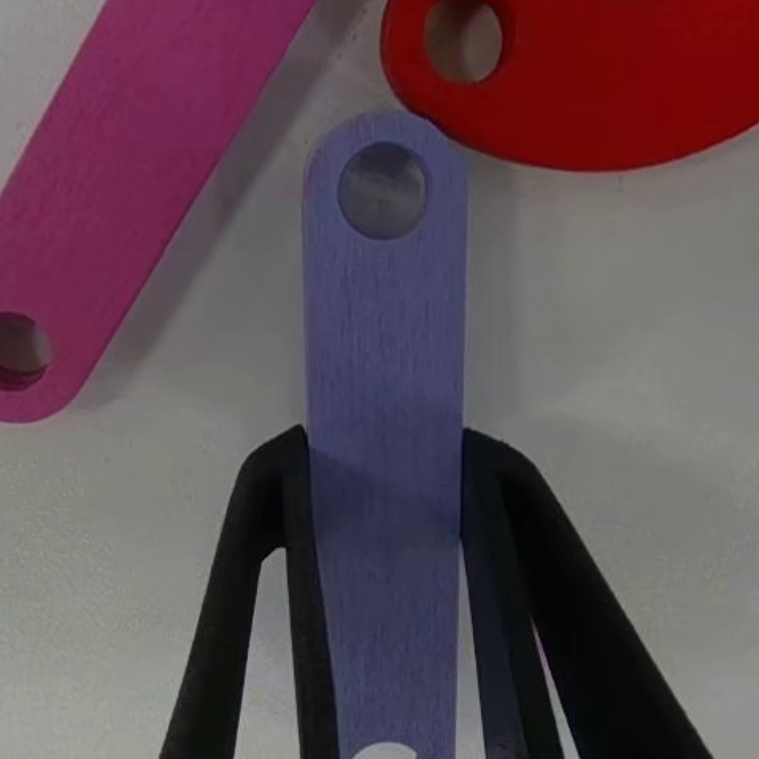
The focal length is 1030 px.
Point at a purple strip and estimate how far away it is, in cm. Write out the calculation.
Pixel: (385, 342)
Edge pixels: (310, 472), (461, 472)
Size in pixels = 461 - 310 = 151 px
Physical size ≈ 1.7 cm
Distance = focal length · physical size / size in pixels = 1030 · 1.7 / 151 = 11.6 cm
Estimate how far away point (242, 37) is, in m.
0.108
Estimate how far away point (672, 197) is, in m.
0.123
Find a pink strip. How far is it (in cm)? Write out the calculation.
Pixel: (134, 167)
Edge pixels: (48, 108), (194, 197)
Size in pixels = √((194 - 48)² + (197 - 108)²) = 171 px
Physical size ≈ 1.8 cm
Distance = focal length · physical size / size in pixels = 1030 · 1.8 / 171 = 10.8 cm
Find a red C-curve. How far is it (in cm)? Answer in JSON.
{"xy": [642, 57], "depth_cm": 11.3}
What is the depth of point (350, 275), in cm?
10.8
